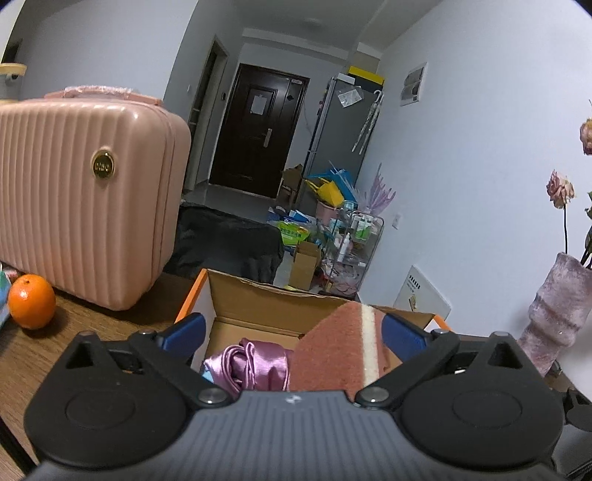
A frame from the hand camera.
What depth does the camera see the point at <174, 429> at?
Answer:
1.7in
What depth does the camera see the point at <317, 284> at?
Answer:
84.6in
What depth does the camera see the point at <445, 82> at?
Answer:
50.7in
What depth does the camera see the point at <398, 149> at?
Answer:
75.0in
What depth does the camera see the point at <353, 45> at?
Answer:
121.5in
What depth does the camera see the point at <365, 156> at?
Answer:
104.3in
